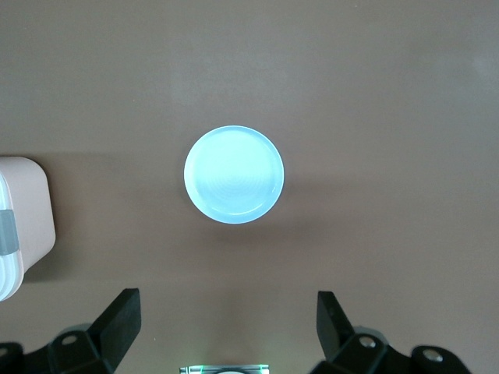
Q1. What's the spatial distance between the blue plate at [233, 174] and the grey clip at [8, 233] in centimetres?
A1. Roughly 35.8 centimetres.

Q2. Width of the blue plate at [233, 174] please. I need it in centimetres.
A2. Roughly 18.6 centimetres.

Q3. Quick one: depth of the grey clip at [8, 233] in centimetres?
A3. Roughly 42.9 centimetres.

